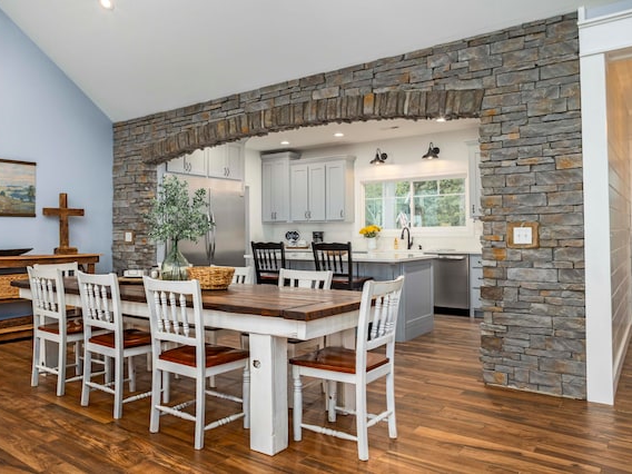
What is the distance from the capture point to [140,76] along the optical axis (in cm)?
542

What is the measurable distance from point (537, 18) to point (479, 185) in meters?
3.60

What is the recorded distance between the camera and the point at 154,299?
2737mm

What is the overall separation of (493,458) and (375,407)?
0.90m

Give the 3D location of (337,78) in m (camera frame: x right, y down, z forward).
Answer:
(0.19, -1.39, 4.30)

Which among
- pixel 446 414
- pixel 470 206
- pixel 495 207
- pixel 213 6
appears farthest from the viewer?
pixel 470 206

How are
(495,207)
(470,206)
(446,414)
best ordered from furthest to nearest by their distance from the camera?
(470,206), (495,207), (446,414)

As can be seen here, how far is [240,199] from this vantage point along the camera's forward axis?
7.38 metres

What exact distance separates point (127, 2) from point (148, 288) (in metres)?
3.17

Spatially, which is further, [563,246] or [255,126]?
[255,126]

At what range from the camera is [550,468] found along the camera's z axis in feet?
7.42

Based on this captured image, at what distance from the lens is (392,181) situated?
8036mm

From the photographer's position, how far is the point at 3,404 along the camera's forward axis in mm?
3291

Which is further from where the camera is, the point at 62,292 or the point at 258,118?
the point at 258,118

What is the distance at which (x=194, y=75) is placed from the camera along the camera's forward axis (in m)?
5.07

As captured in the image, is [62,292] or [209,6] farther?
[209,6]

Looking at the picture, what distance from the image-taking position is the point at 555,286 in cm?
328

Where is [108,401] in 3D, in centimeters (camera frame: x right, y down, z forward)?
(-140, 111, 334)

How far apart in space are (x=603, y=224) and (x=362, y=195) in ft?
17.4

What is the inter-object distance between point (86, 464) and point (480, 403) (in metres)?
2.31

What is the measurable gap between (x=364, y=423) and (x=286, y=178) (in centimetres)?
653

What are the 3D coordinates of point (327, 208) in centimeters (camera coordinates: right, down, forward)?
(20, -47, 817)

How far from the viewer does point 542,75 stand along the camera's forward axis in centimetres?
331
